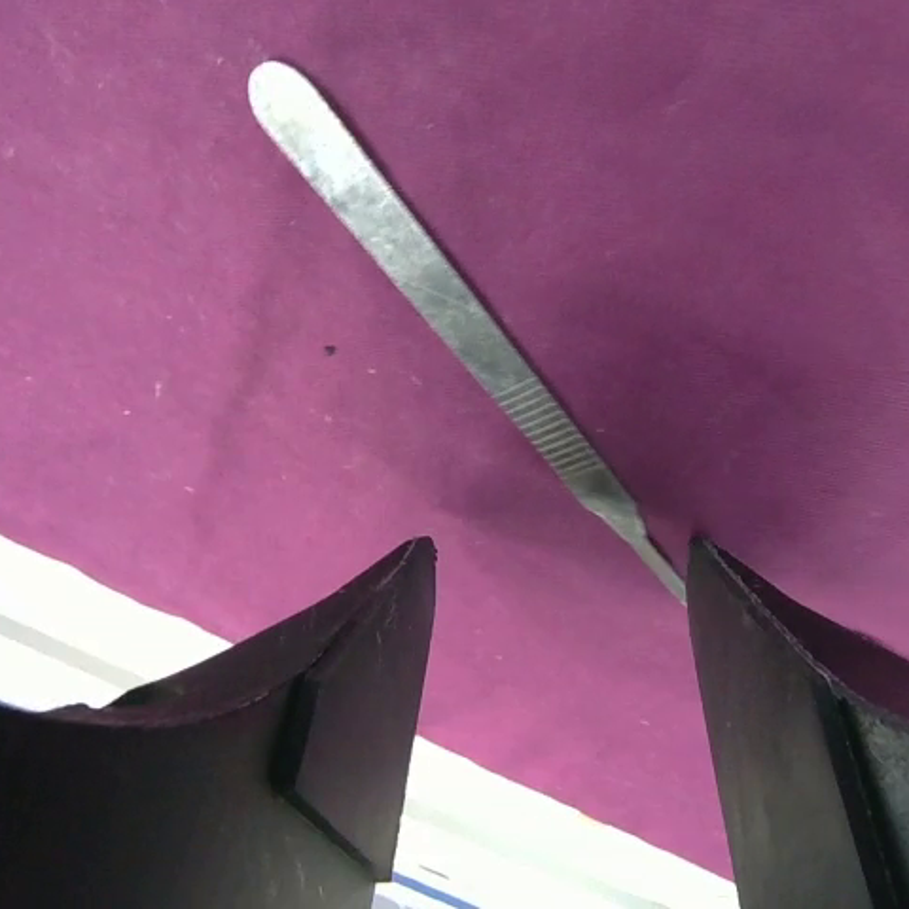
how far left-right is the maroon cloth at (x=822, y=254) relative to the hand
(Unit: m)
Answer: 0.038 meters to the right
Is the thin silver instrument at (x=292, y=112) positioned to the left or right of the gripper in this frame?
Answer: left
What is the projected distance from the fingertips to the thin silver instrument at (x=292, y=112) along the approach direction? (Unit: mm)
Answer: 28 millimeters
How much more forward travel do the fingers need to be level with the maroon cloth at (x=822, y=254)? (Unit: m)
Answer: 0.008 meters
